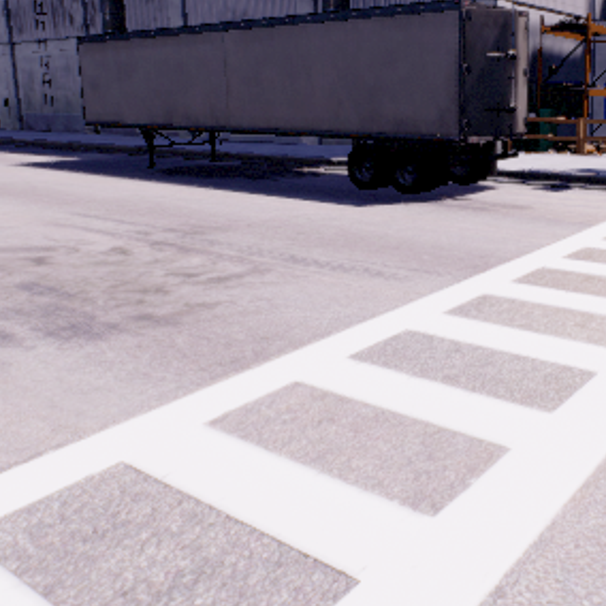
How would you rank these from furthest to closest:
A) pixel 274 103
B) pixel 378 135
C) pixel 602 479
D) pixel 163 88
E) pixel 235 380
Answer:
pixel 163 88 → pixel 274 103 → pixel 378 135 → pixel 235 380 → pixel 602 479

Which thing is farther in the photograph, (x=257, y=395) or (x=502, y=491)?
(x=257, y=395)

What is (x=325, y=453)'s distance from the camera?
14.3 ft

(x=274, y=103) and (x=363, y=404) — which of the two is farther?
(x=274, y=103)

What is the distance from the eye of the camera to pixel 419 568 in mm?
3259

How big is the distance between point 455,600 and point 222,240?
833 centimetres

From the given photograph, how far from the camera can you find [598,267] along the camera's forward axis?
7.99m

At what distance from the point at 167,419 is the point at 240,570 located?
178 centimetres

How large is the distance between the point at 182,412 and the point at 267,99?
536 inches

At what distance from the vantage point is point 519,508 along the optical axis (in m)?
3.58

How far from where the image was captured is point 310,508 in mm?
3824

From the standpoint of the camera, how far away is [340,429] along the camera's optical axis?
15.2 feet

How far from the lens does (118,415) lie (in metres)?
5.18

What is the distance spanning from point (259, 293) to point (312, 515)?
4.31 metres

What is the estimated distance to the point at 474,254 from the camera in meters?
9.01

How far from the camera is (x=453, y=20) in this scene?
1276 cm

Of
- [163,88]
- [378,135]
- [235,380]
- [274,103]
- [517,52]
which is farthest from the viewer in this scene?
[163,88]

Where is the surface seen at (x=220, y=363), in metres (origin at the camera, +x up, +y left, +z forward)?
(-0.47, 0.61, 5.93)

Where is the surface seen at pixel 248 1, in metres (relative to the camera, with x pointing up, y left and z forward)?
(12.47, 2.15, 28.02)

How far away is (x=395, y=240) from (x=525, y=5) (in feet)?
50.3

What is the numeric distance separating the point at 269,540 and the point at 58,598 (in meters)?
0.90

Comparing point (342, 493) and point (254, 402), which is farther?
point (254, 402)

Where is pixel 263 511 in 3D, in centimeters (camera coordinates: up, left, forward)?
(-107, 16, 386)
